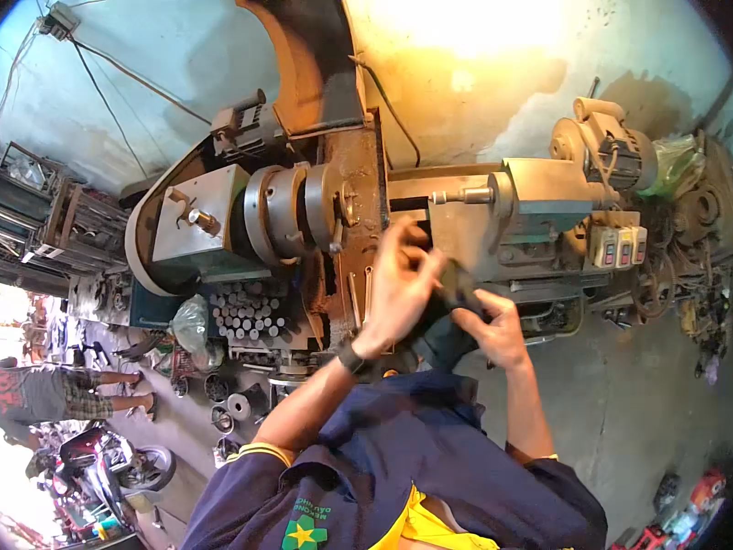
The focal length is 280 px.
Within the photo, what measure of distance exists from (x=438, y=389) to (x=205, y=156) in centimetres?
81.2

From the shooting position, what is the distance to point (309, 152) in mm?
653

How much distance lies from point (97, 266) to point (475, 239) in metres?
1.520

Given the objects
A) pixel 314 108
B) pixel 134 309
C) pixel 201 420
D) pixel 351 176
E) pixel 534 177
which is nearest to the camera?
pixel 534 177

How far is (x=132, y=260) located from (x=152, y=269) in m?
0.054

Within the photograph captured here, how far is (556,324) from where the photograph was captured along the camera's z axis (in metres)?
1.050

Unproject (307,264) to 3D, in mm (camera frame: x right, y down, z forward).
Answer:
(-130, -24, 615)

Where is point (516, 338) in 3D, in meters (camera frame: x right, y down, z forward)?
(0.185, 0.078, 0.305)

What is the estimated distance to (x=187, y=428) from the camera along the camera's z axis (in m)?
1.551

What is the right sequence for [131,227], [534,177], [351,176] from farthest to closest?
[351,176] → [131,227] → [534,177]

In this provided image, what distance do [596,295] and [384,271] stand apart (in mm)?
1302

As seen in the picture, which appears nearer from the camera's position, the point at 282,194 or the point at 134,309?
the point at 282,194

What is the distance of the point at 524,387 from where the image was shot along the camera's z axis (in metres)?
0.316

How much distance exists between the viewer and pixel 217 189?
17.29 inches

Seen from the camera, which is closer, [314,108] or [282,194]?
[282,194]

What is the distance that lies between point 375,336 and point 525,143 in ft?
3.935

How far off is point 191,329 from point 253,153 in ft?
2.413

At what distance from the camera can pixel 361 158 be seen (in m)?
0.690

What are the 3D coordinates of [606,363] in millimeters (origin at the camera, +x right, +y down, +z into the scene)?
(1328, 477, 1063)

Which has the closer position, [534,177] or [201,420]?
[534,177]

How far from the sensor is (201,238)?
16.84 inches

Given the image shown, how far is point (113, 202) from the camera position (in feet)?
4.214

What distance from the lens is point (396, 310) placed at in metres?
0.294
